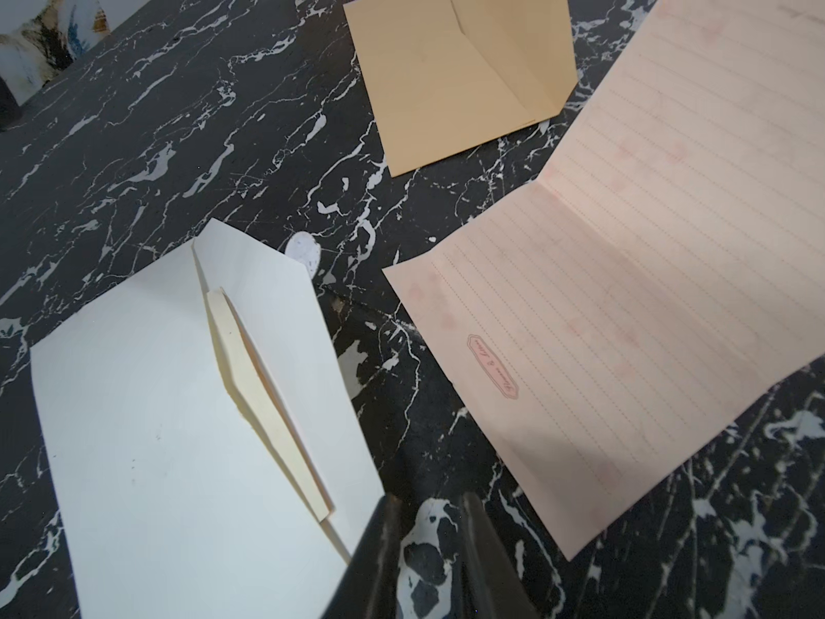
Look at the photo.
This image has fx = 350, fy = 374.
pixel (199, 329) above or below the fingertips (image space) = Above.
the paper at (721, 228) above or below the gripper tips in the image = Above.
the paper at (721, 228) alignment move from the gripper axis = Right 12.0 cm; up 5.3 cm.
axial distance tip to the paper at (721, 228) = 8.2 cm.
